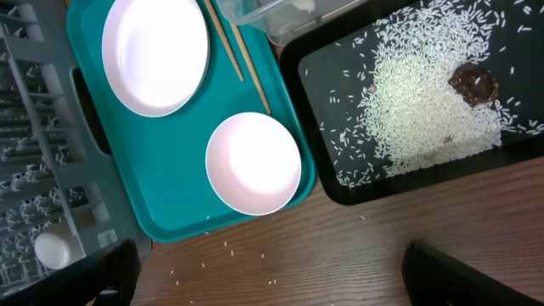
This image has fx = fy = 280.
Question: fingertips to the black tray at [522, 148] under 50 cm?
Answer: yep

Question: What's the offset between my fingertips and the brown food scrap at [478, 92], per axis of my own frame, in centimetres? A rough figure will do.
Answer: 20 cm right; 1 cm up; 20 cm forward

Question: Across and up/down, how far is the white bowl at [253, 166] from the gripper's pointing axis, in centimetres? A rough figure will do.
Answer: 2 cm left; 10 cm down

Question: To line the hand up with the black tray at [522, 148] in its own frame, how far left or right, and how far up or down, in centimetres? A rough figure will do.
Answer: 24 cm right; 3 cm down

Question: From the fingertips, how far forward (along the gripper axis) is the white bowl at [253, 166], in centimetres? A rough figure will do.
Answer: about 25 cm

